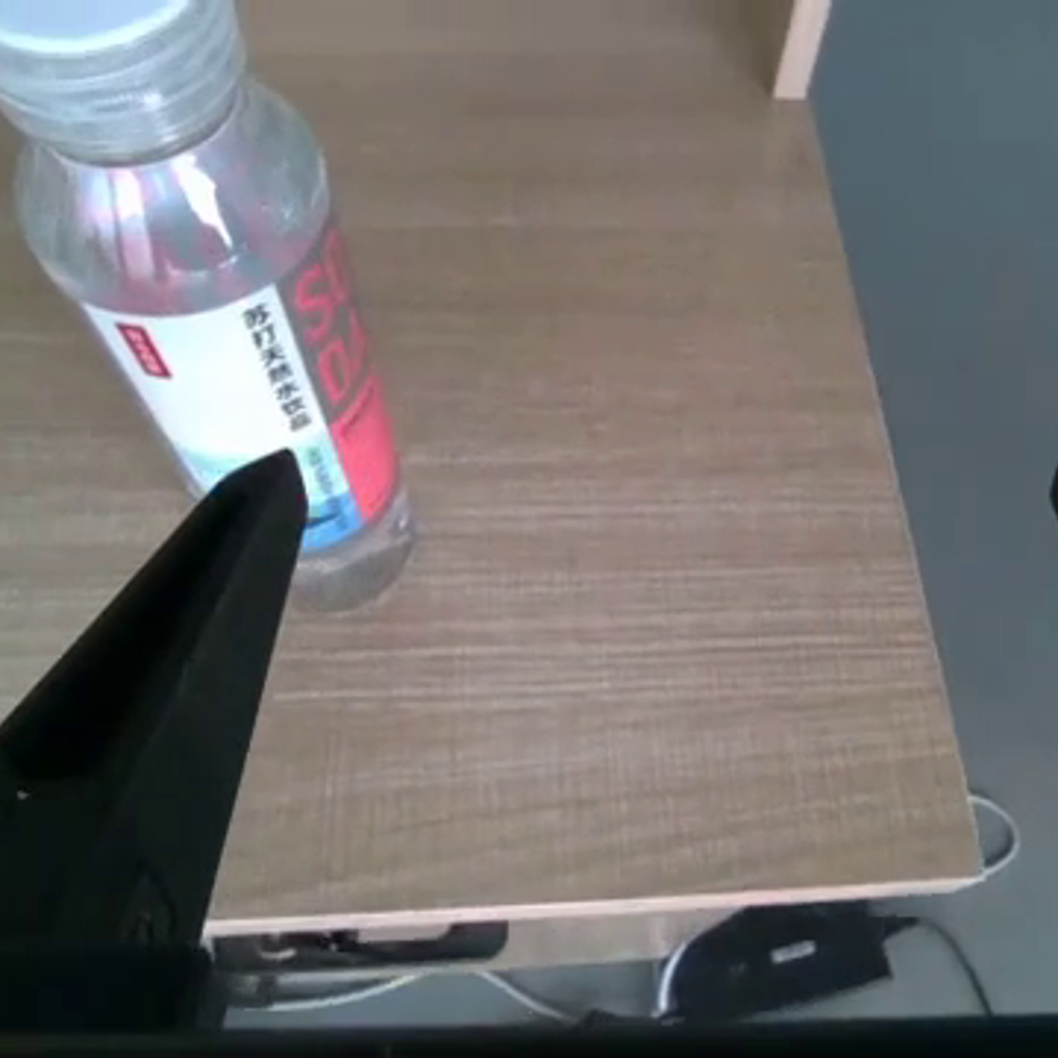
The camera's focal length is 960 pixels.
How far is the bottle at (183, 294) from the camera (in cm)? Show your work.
Actual size ≈ 4.9 cm
Edge pixels: (92, 323), (341, 244)
Size in pixels = √((341 - 92)² + (323 - 244)²) = 261 px
Depth = focal length × actual size / size in pixels = 960 × 4.9 / 261 = 18.0 cm
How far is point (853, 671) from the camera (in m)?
0.30
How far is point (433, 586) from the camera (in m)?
0.31
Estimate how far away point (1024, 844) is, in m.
1.00
